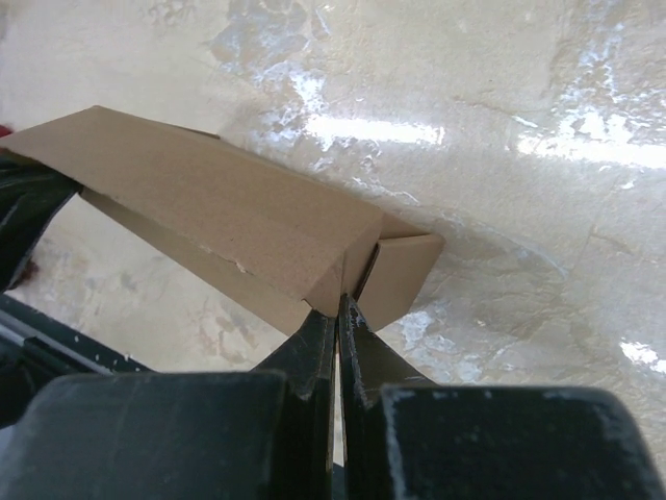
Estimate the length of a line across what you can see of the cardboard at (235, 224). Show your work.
Actual size ~ 20.8 cm
Edge pixels: (33, 128), (409, 307)
Apparent size = sqrt((409 - 33)**2 + (307 - 128)**2) = 416 px
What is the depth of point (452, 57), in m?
0.213
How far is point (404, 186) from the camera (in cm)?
23.2
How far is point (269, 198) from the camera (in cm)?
15.6
